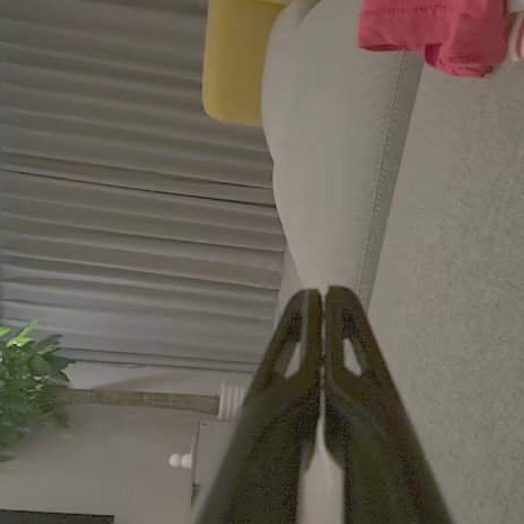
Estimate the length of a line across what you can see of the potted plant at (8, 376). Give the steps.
True span: about 76.8 cm
Edges: (4, 461), (11, 329)
Apparent span = sqrt((11 - 4)^2 + (461 - 329)^2) = 132 px
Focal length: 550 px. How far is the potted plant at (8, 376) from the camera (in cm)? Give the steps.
Distance from the camera = focal length * true span / apparent span = 550 * 76.8 / 132 = 320.0 cm
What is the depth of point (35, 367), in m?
3.253
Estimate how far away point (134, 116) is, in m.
3.531
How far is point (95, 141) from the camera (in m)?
3.557
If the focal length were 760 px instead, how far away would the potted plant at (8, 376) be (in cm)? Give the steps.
Distance from the camera = focal length * true span / apparent span = 760 * 76.8 / 132 = 442.2 cm
